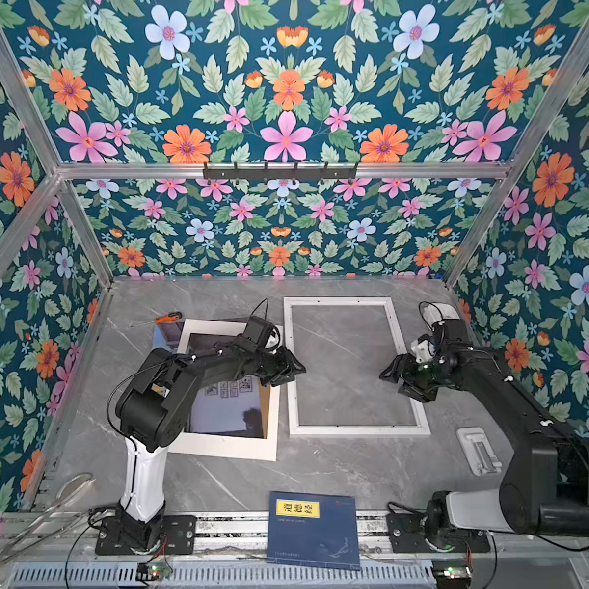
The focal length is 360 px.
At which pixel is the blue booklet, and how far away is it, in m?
(306, 528), 0.754 m
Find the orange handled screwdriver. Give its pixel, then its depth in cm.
(172, 316), 109.8 cm
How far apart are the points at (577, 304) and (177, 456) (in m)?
0.960
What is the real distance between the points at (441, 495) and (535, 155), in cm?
83.6
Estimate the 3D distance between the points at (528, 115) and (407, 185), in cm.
29.4
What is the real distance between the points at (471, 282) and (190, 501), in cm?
104.5
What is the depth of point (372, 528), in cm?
76.1
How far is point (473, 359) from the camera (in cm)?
60.4
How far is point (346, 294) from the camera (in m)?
1.183
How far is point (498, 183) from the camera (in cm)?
97.3
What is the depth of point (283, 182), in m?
0.992
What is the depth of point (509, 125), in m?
0.870
